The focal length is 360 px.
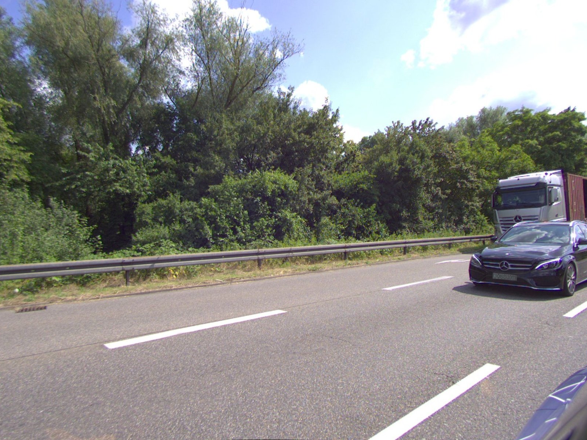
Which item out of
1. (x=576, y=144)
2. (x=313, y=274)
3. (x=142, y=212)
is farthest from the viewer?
(x=576, y=144)

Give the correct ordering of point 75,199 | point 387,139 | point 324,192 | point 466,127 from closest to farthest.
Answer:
point 324,192 < point 75,199 < point 387,139 < point 466,127

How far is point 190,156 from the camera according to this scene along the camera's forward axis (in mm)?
25929

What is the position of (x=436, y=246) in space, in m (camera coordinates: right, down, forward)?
(7.44, 1.33, 19.63)

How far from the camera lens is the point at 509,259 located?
25.6 feet

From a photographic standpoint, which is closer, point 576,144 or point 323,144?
point 323,144

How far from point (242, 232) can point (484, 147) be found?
29.7 m

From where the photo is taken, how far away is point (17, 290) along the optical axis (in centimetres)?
736

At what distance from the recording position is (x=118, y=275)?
917 cm

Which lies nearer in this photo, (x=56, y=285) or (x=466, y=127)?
(x=56, y=285)

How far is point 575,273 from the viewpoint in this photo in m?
7.62

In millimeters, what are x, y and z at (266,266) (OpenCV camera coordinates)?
(-866, 1406, 11407)

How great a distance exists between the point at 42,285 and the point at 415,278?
9335 mm

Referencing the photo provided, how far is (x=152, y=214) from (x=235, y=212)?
4671 mm

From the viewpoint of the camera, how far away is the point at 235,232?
15.6m

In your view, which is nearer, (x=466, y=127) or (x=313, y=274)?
(x=313, y=274)

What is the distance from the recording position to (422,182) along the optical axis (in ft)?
73.9

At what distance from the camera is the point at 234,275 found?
10.3 m

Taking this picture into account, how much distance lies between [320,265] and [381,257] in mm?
3670

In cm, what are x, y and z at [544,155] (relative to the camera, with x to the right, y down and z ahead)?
(2892, -721, 4408)

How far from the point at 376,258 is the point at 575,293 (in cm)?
757

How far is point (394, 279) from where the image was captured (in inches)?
383

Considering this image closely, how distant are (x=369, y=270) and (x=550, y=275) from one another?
5.28 m
